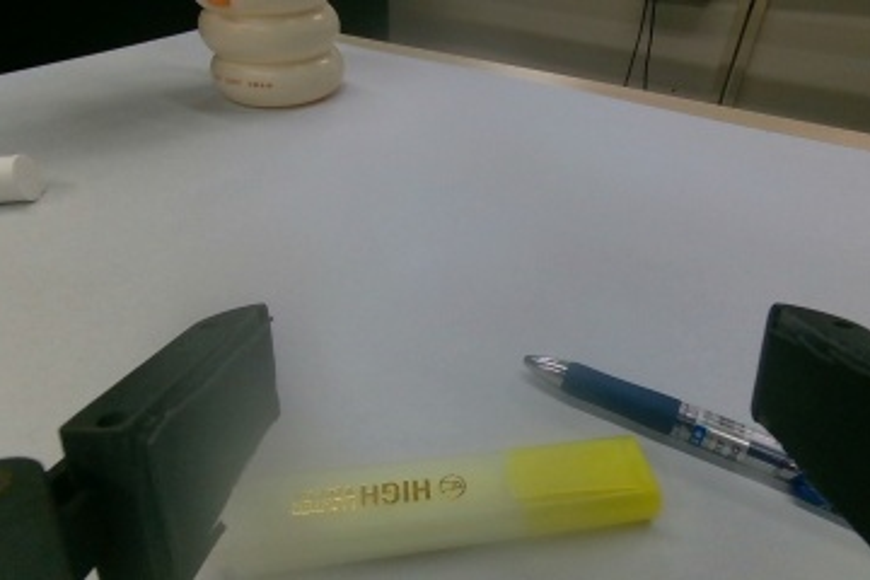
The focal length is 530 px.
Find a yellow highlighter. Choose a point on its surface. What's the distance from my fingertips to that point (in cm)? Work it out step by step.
Where the fingertips would meet: at (507, 319), depth ≈ 11.2 cm
Yellow highlighter: at (315, 520), depth ≈ 13.5 cm
Ahead = object depth - fingertip depth = 13.5 - 11.2 = 2.3 cm
Right of the fingertips ≈ -4.8 cm
Down from the fingertips ≈ 5.3 cm
Total distance = √(ahead² + right² + down²) = √(2.3² + (-4.8)² + 5.3²) = 7.5 cm
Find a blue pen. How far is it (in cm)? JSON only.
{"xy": [738, 443], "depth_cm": 16.1}
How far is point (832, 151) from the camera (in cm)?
35.4
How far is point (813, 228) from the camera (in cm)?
27.6
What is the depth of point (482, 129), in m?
0.371
